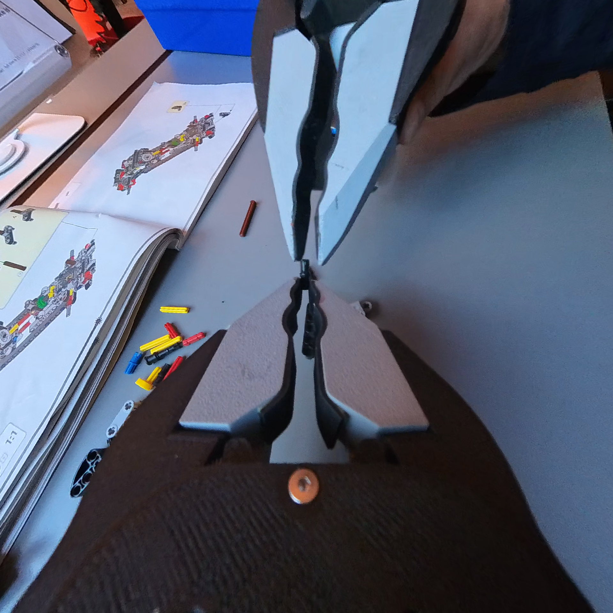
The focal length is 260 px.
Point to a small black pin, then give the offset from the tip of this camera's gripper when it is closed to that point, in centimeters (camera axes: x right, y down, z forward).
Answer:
(304, 268), offset (-0.1, -0.7, -0.7)

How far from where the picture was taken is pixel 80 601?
3.7 centimetres

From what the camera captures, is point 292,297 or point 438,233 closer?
point 292,297

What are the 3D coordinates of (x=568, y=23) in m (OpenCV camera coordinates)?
(0.154, -0.166, 0.151)

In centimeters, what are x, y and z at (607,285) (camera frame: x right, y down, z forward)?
(18.6, -1.3, 15.9)

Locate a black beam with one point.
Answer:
(310,326)

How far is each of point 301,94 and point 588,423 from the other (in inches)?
8.43

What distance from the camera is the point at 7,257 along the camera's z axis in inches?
9.22

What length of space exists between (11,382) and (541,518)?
13.03 inches

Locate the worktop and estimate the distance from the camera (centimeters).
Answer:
(497, 265), 17.7 centimeters

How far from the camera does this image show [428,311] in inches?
6.73

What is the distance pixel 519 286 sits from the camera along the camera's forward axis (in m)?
0.17

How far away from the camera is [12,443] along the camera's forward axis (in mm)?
163

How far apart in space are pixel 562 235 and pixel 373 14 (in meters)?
0.18

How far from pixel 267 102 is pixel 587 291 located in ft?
0.71

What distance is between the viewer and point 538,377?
0.472 feet

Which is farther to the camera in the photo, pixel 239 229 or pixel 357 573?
pixel 239 229

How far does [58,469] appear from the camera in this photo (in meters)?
0.16

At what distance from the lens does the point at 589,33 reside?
0.15 metres

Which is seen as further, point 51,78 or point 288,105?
point 51,78
